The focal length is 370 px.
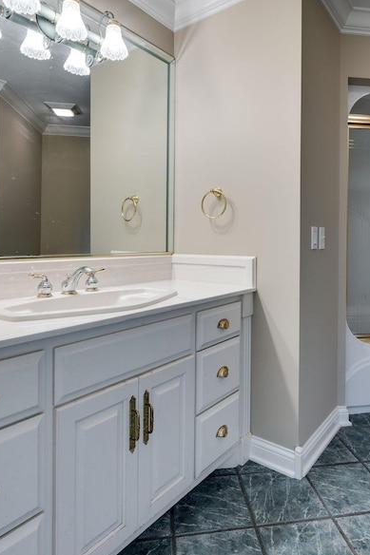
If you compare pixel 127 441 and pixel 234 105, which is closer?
pixel 127 441

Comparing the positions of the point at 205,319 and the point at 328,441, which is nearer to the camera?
the point at 205,319

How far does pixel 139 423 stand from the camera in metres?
1.21

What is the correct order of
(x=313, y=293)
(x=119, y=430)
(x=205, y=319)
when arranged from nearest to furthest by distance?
(x=119, y=430)
(x=205, y=319)
(x=313, y=293)

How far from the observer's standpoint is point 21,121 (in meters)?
1.46

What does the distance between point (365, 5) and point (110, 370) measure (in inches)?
87.8

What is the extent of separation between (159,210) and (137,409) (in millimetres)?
1111

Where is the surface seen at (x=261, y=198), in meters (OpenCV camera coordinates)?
(0.36, -0.38, 1.66)

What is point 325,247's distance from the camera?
6.01 ft

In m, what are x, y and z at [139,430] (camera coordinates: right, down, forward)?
(-0.13, 0.47, 1.22)

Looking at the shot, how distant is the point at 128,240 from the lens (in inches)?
73.5

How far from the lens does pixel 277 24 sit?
5.00 feet

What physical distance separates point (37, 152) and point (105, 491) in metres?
1.24

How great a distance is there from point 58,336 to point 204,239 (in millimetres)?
1079

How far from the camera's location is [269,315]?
170 cm

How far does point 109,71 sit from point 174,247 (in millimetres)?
934

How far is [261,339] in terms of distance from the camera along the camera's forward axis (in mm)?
1745

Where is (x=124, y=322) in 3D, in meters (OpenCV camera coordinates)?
(-0.18, 0.13, 1.13)

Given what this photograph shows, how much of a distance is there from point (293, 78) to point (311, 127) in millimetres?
236

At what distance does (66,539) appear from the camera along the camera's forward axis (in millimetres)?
1044

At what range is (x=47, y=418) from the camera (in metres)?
0.97

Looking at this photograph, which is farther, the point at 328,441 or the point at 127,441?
the point at 328,441

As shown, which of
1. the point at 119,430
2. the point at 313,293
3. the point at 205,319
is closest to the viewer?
the point at 119,430
